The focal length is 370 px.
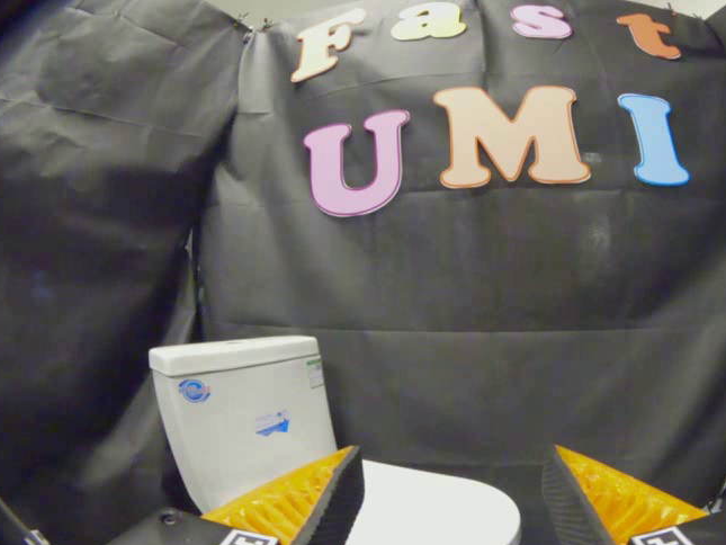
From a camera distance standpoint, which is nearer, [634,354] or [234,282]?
[634,354]

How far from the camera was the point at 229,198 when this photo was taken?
0.999 meters

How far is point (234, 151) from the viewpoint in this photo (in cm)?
101.7

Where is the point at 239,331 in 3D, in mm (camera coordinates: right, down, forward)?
(-348, 173, 969)

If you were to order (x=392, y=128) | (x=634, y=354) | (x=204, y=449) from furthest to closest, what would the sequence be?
(x=392, y=128), (x=634, y=354), (x=204, y=449)

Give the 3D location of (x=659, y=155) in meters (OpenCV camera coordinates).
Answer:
(0.639, -0.340, 0.602)

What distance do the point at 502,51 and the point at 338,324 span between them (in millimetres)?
911

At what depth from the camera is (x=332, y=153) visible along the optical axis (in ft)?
3.005

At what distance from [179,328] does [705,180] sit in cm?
140.5

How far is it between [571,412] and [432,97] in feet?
3.035

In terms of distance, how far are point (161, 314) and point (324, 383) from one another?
498 mm

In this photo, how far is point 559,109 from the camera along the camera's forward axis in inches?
27.03

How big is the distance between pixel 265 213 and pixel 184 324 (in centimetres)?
41.1

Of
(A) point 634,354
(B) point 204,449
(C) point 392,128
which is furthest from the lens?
(C) point 392,128

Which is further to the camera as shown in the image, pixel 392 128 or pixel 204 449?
pixel 392 128

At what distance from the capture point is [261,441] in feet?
2.123

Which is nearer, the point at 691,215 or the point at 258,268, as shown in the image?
the point at 691,215

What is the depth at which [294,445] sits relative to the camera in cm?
70.7

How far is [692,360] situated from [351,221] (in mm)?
904

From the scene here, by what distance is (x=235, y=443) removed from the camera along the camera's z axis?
1.966ft

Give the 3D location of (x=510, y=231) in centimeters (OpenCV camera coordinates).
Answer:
(31.1, -10.7, 74.5)

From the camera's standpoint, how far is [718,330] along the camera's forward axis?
533 millimetres

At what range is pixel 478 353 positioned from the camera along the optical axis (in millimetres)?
766
